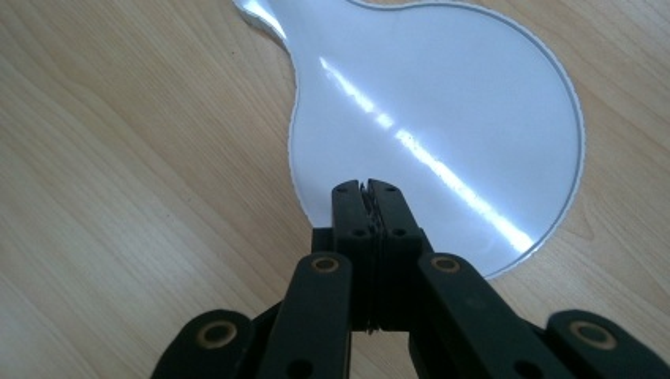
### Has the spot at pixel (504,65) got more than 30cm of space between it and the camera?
Nope

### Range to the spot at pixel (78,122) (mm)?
238mm

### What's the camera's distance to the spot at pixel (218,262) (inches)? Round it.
9in

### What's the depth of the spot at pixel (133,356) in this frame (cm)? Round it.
23cm

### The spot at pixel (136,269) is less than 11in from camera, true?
Yep

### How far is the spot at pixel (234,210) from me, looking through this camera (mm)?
225mm

